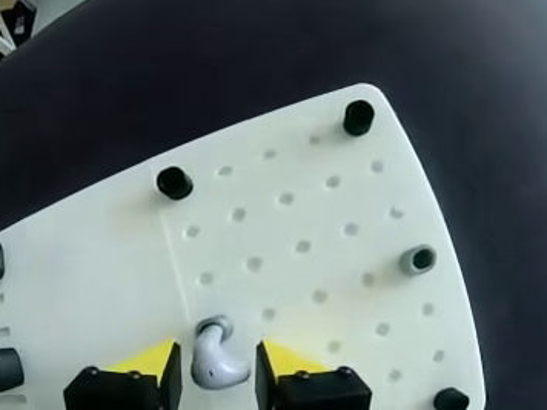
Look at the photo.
- distance camera the single pale earbud at (215, 355)
Answer in m.
- 0.089 m
- distance camera the point at (497, 300)
Answer in m.
- 0.116 m
- distance camera the point at (450, 134)
Answer in m.
- 0.138 m
- distance camera the point at (443, 372)
Answer in m.
- 0.107 m
- distance camera the point at (351, 228)
Answer in m.
- 0.126 m
- distance camera the point at (475, 269)
Answer in m.
- 0.121 m
